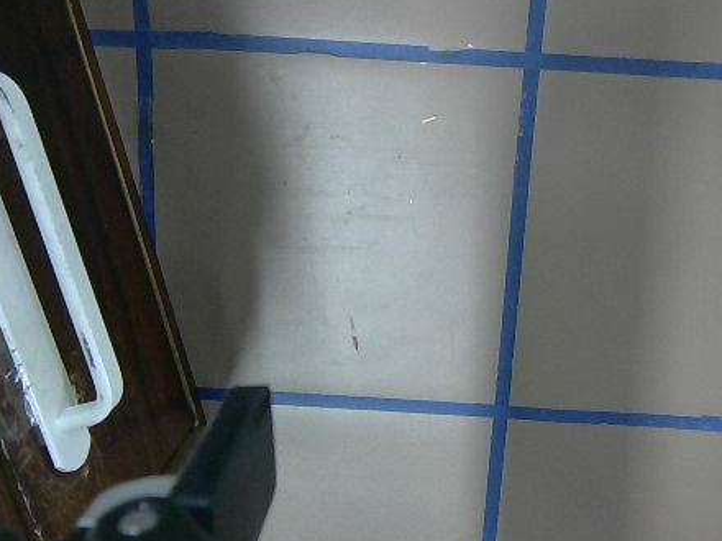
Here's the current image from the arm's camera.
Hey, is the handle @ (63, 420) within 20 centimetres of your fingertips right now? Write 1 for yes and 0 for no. 0
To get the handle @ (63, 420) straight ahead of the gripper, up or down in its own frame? down
